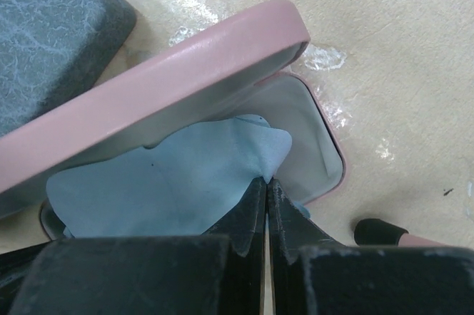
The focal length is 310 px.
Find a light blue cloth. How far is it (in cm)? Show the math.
Location: (162, 190)
Edges: (65, 225), (291, 145)
Size in the image = sqrt((291 - 65)^2 + (225 - 145)^2) = 240 px
Actual size: about 11.7 cm
Distance from the camera = focal length * actual size / size in the image = 310 * 11.7 / 240 = 15.1 cm
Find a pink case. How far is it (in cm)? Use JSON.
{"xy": [191, 80], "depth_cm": 8.4}
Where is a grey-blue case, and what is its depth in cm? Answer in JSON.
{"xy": [48, 23], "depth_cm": 12.7}
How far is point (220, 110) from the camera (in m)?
0.156
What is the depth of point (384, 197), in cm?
18.0
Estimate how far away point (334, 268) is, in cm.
3.2
